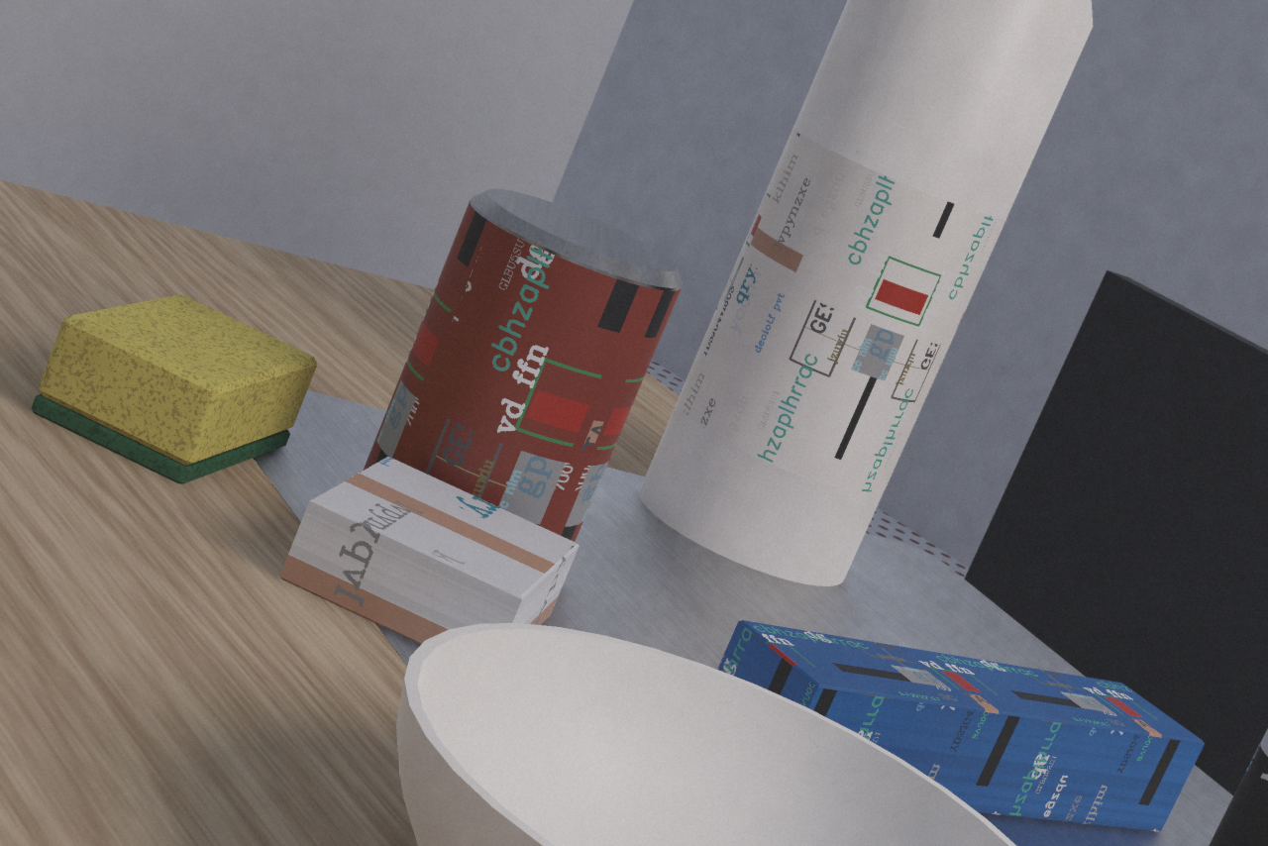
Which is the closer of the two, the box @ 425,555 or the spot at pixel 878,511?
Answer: box @ 425,555
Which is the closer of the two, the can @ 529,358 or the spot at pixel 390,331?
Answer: can @ 529,358
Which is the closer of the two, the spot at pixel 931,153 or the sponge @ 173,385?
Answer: sponge @ 173,385
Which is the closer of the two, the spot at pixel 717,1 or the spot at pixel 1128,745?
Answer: spot at pixel 1128,745
